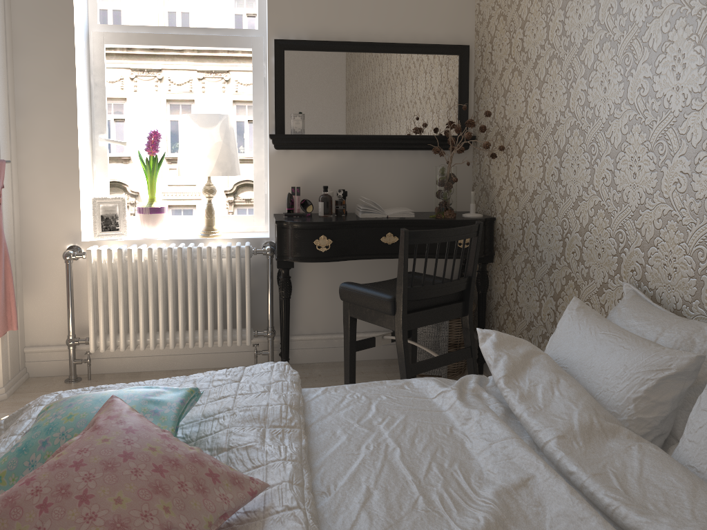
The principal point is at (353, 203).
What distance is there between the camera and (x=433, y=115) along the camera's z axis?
3335mm

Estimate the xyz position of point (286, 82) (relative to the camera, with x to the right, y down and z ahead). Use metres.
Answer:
(-0.35, -0.64, 3.20)

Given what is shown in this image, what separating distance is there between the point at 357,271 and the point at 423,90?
105cm

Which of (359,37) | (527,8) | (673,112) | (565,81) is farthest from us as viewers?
(359,37)

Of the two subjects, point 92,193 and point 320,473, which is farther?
point 92,193

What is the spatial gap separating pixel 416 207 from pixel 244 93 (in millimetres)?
1155

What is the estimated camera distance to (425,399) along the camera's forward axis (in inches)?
64.3

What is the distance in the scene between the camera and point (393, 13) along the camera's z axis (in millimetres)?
3264

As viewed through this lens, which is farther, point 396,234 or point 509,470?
point 396,234

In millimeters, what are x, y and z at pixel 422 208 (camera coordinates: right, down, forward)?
(380, 28, 3374)

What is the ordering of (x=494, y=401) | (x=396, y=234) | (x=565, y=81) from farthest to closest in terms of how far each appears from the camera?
(x=396, y=234) → (x=565, y=81) → (x=494, y=401)

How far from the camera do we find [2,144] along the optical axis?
9.37ft

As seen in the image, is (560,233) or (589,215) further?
(560,233)

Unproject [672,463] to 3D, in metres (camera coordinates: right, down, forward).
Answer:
(0.59, 0.48, 1.13)

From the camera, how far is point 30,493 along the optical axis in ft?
2.97

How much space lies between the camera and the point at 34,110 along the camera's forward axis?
9.93 feet

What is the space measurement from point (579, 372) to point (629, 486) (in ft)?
1.63

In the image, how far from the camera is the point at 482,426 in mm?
1401

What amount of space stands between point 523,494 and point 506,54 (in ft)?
7.29

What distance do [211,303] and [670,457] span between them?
2.32 meters

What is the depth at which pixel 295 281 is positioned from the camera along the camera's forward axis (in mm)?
3295

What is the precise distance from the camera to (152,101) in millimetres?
3350

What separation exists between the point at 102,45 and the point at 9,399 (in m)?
1.83
